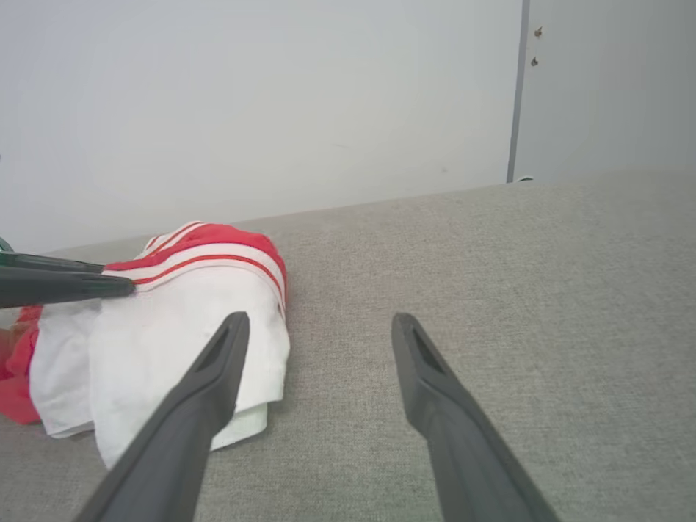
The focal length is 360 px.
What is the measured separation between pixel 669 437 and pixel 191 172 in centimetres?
62.9

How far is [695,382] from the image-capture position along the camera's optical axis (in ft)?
0.605

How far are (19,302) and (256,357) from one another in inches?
5.54

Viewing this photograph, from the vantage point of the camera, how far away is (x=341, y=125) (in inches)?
22.11

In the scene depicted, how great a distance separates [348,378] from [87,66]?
0.612 meters

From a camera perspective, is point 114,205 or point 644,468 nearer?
point 644,468

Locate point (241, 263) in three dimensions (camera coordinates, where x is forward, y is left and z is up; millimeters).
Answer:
(213, 63, -1)

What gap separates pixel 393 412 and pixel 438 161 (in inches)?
19.00

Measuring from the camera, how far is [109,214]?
632 millimetres

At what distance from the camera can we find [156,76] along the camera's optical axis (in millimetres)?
520

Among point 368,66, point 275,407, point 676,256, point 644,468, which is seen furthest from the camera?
point 368,66

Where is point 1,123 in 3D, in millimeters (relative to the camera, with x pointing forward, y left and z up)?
(546, 576, 230)

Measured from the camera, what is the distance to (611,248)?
0.281 metres

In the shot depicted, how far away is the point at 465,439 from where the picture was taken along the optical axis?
0.071 m

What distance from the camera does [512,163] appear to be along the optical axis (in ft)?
1.997

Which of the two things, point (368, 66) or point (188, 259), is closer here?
point (188, 259)

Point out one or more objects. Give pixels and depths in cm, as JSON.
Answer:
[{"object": "pale wall", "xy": [214, 106], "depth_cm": 54.3}]

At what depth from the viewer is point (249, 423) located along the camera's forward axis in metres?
0.177
